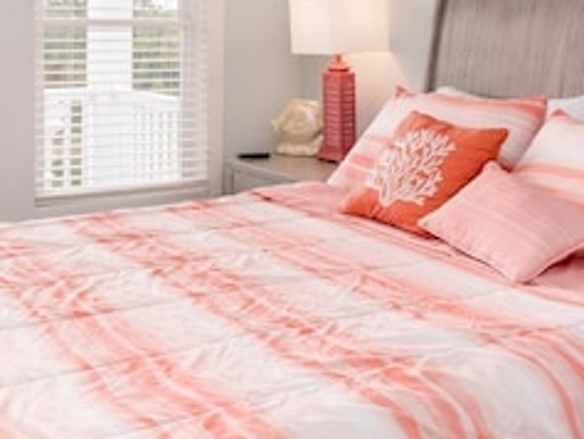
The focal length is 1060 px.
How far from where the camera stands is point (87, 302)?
216 centimetres

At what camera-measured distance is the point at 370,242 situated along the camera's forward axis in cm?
272

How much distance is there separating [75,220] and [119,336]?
1.06 meters

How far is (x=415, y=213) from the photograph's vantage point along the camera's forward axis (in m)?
2.81

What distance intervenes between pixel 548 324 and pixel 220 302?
65 cm

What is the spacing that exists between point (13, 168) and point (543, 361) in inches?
104

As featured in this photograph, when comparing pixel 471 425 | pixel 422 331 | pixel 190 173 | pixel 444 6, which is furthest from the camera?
pixel 190 173

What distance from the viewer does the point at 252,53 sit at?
456cm

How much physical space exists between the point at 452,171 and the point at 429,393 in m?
1.22

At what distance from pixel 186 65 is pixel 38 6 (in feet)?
2.31

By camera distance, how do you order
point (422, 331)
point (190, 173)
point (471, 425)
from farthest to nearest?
1. point (190, 173)
2. point (422, 331)
3. point (471, 425)

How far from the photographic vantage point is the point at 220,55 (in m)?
4.41

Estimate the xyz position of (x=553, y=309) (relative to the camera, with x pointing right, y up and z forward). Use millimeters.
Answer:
(522, -180, 2122)

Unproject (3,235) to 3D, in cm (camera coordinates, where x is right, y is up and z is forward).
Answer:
(-75, -4, 274)

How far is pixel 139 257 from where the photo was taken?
2538 millimetres

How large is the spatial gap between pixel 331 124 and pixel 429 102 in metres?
0.99

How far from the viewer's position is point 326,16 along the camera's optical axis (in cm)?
402

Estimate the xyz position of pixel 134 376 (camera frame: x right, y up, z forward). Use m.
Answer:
(-0.26, -0.26, 1.74)

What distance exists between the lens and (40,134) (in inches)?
159

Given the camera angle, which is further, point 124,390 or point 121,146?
point 121,146

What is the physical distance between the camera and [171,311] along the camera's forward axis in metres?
2.10

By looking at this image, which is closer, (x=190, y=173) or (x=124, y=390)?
(x=124, y=390)
